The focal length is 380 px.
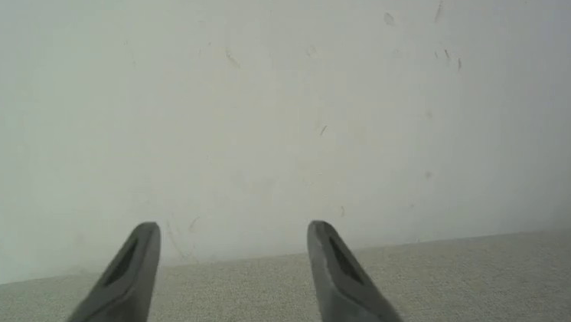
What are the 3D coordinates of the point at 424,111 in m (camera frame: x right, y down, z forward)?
(0.197, -0.070, 0.561)

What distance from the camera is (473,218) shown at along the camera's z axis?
2.098 ft

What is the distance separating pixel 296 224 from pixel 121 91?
321 millimetres

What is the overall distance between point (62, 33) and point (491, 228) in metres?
0.70

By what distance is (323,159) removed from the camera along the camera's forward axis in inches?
22.19

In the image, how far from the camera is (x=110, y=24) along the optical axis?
0.44 meters

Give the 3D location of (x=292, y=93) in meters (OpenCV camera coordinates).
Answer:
(0.008, -0.090, 0.515)

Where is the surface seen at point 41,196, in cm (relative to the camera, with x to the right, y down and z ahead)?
(-35.2, 5.1, 50.9)

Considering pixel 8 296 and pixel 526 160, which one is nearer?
pixel 8 296

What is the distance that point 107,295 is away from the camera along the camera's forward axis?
0.249 feet

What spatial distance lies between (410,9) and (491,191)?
12.62 inches

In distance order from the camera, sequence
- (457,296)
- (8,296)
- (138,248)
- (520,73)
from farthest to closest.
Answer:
(520,73), (8,296), (457,296), (138,248)

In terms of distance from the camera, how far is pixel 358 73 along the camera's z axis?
51.9cm

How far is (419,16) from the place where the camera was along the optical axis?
0.50m

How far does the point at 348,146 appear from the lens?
1.845 ft

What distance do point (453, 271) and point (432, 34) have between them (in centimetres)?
31.4

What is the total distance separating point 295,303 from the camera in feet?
1.09

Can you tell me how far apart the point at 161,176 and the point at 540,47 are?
0.56 m

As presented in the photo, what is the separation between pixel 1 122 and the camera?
1.500ft

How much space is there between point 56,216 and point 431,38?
583 millimetres

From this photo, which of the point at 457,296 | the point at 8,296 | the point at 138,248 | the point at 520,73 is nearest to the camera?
the point at 138,248

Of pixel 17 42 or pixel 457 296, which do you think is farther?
pixel 17 42

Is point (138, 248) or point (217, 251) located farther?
point (217, 251)
